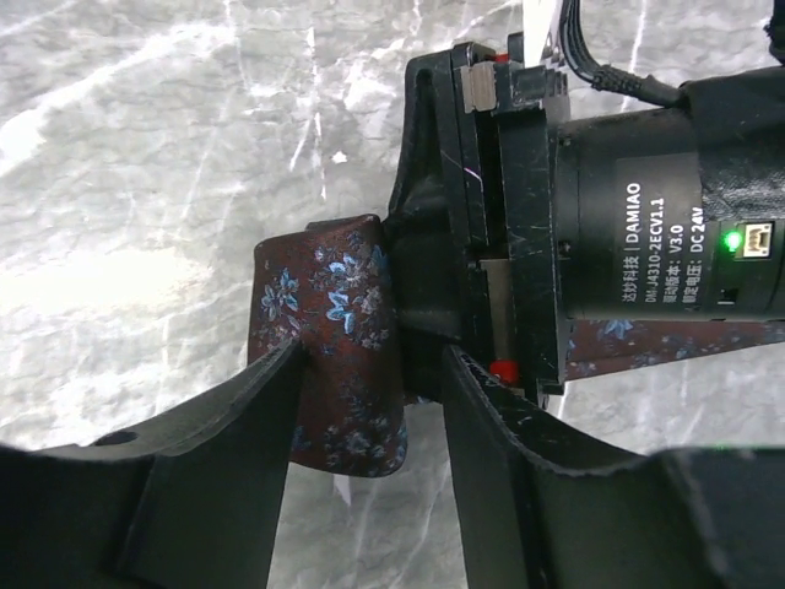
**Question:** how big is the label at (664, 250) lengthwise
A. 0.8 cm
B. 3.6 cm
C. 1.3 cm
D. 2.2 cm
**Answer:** B

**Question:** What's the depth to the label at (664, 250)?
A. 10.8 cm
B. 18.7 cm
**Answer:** A

